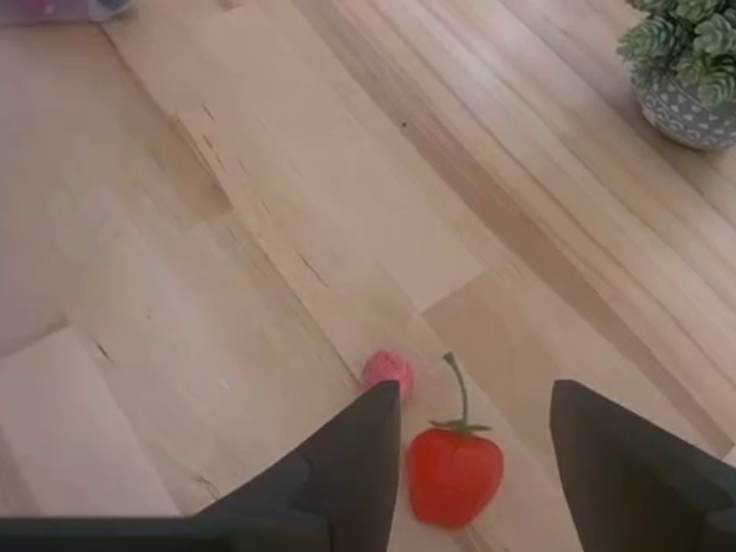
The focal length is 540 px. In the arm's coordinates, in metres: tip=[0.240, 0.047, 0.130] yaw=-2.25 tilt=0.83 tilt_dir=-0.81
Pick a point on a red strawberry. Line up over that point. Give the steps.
Red strawberry: at (454, 474)
Spot straight below the gripper: (414, 486)
Gap right in the picture ≈ 0.015 m
Gap up in the picture ≈ 0.004 m
Picture right, in the arm's axes = (cos(yaw), sin(yaw)) = (cos(-2.25), sin(-2.25)) = (-0.628, -0.778)
Picture up, in the arm's axes = (-sin(yaw), cos(yaw)) = (0.778, -0.628)
Move = gap right · picture right + gap up · picture up = 0.015 · (-0.628, -0.778) + 0.004 · (0.778, -0.628) = (-0.006, -0.014) m
Target = tip + move = (0.240, 0.047) + (-0.006, -0.014) = (0.234, 0.033) m
Distance to move = √((-0.006)² + (-0.014)²) = 0.015 m
Already lined up (within 0.02 m)? 0.015 < 0.02, so yes
